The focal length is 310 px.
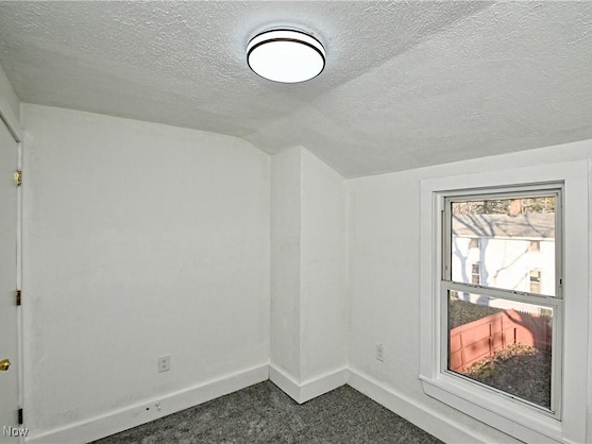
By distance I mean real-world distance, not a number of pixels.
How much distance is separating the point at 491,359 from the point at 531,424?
16.1 inches

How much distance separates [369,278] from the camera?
109 inches

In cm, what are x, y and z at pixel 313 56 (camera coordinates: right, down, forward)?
(8, -72, 137)

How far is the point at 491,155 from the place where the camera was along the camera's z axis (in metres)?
1.93

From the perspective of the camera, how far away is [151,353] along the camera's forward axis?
250 centimetres

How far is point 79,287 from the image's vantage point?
226cm

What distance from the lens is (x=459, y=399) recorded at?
2041 mm

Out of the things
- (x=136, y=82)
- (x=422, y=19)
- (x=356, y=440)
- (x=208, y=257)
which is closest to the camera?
(x=422, y=19)

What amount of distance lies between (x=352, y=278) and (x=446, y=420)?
1.27 m

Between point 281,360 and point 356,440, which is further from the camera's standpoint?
point 281,360

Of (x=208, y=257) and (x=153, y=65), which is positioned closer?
(x=153, y=65)

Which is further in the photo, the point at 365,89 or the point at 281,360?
the point at 281,360

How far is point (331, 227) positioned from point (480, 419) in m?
1.73

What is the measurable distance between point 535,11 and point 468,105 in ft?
1.87

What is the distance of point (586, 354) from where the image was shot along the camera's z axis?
5.05ft

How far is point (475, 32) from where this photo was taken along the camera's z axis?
124 centimetres

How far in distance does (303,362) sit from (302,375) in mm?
104

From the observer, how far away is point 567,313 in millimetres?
1612

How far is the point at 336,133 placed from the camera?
2.30 meters

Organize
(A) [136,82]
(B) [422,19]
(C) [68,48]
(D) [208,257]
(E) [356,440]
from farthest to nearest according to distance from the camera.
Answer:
(D) [208,257]
(E) [356,440]
(A) [136,82]
(C) [68,48]
(B) [422,19]

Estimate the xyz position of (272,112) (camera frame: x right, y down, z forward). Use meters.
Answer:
(-0.16, -0.79, 2.26)

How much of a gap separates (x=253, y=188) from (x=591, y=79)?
2.40 metres

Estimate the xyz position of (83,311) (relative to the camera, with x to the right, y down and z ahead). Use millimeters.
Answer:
(-1482, 628, 2275)
